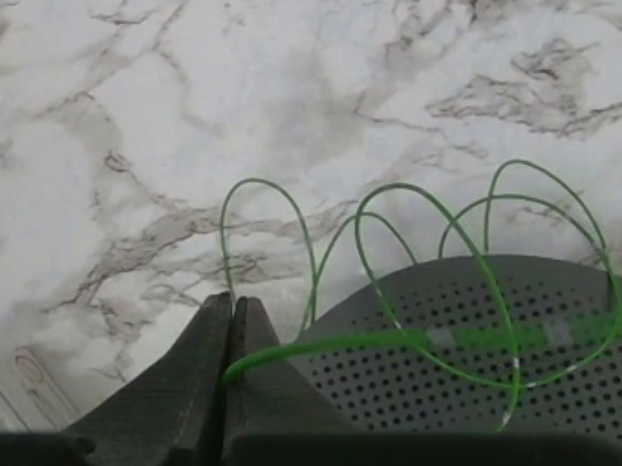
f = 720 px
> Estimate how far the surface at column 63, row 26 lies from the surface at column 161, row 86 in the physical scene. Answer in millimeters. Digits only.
61
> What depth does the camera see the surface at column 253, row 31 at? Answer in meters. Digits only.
0.334
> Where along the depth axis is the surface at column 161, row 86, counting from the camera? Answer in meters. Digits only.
0.338
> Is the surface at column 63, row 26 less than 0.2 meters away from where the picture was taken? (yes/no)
No
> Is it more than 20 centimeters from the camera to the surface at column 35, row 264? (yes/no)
Yes
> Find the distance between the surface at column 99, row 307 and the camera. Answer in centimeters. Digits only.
33.7
